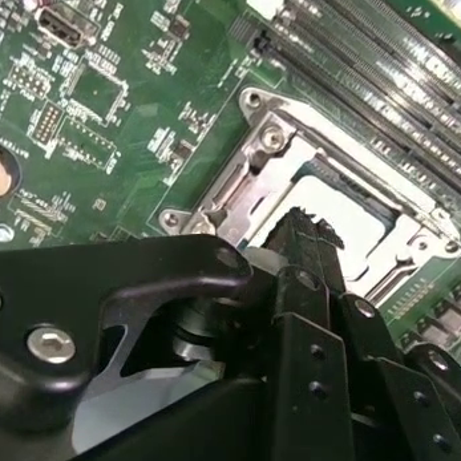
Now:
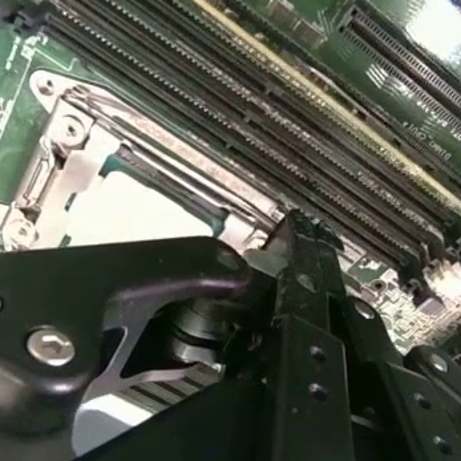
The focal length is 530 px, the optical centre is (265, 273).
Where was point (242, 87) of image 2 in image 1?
[431, 100]
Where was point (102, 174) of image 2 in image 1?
[294, 180]
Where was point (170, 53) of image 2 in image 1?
[373, 71]
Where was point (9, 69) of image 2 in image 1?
[220, 87]
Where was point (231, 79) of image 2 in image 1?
[424, 93]
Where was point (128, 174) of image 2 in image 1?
[318, 179]
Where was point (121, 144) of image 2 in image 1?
[316, 152]
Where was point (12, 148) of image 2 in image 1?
[205, 158]
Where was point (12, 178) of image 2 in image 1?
[198, 186]
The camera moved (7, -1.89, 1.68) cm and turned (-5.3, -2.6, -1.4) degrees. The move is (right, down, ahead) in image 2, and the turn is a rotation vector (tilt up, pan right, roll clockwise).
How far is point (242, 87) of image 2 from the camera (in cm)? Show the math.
Match in image 1: (431, 100)
Lens distortion: small
Corrected for the turn = (431, 100) rotated by (5.3, 2.6, 1.4) degrees = (469, 45)
Parallax in x = 469 − 242 = 227 px
Pixels from centre = 469 − 265 = 204 px
Depth = (focal length × move right − pixels from centre × move ahead) / parallax = (530 × 7 − 204 × 1.68) / 227 = (3710 − 342.72) / 227 = 3367.28 / 227 = 14.8 cm
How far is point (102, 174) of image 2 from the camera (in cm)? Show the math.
Match in image 1: (294, 180)
Lens distortion: small
Corrected for the turn = (294, 180) rotated by (5.3, 2.6, 1.4) degrees = (322, 129)
Parallax in x = 322 − 102 = 220 px
Pixels from centre = 322 − 265 = 57 px
Depth = (focal length × move right − pixels from centre × move ahead) / parallax = (530 × 7 − 57 × 1.68) / 220 = (3710 − 95.76) / 220 = 3614.24 / 220 = 16.4 cm
